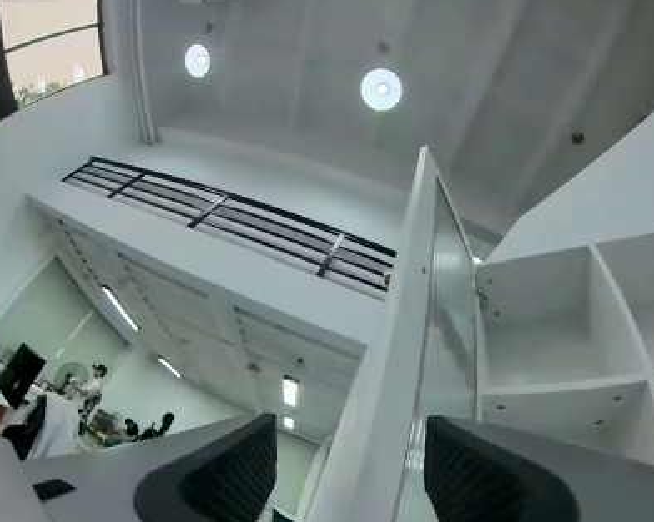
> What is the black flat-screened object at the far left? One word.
Monitor
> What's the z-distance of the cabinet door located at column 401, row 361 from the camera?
0.15 metres.
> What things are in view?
There is an open cabinet door, empty white shelves, a balcony railing, ceiling lights, a window, a monitor, a fan and two black gripper fingers.
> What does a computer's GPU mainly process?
Graphics and parallel calculations
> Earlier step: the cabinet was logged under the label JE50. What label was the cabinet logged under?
The cabinet was logged under the label JE50.
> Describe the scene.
The tilted view looks up inside a tall white room with a dark-railed balcony and round ceiling lights. An open cabinet door with a translucent panel stands beside empty white shelves. Two black gripper fingers show at the bottom, and a cluttered work area with a monitor is at the lower left.
